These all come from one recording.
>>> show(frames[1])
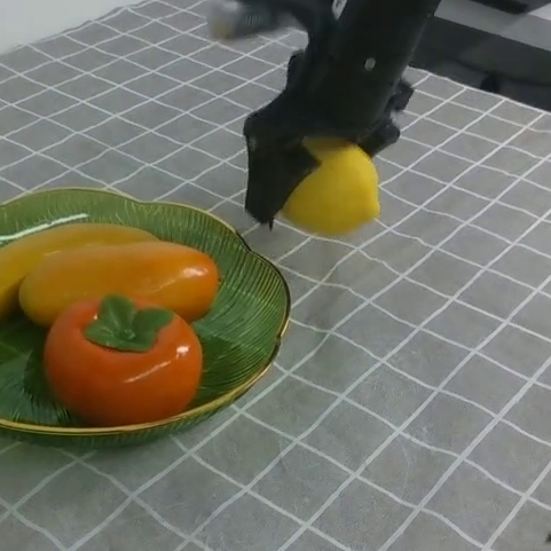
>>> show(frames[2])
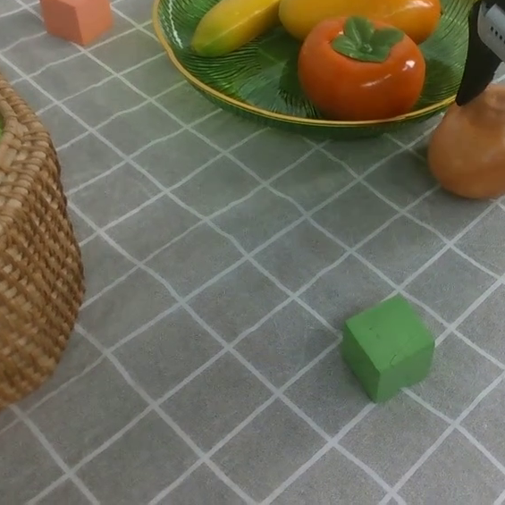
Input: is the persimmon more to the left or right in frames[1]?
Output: Left.
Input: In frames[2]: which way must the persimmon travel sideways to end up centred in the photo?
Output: Left.
